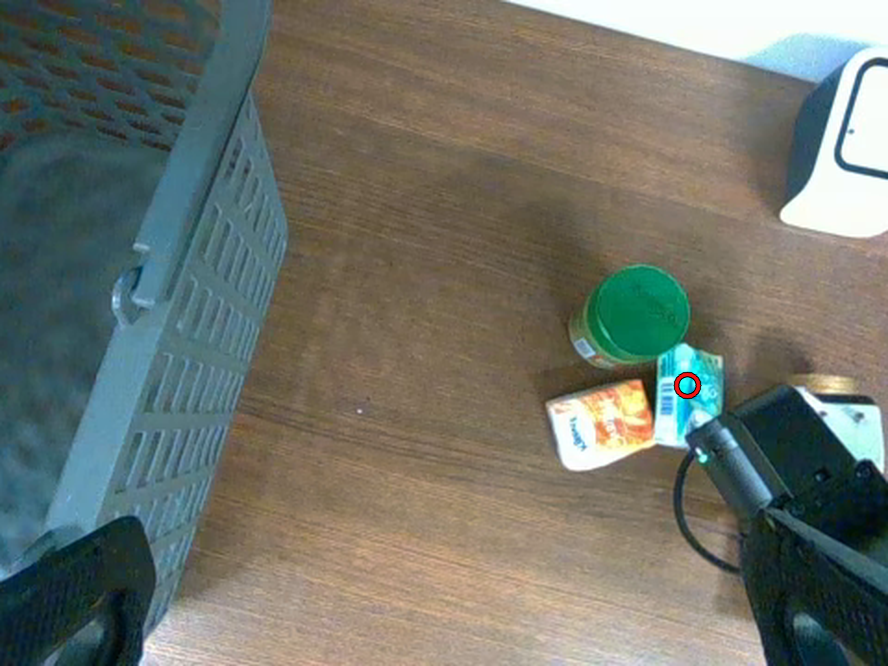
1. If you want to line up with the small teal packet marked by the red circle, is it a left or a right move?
right
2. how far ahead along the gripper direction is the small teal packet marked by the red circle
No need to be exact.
32 cm
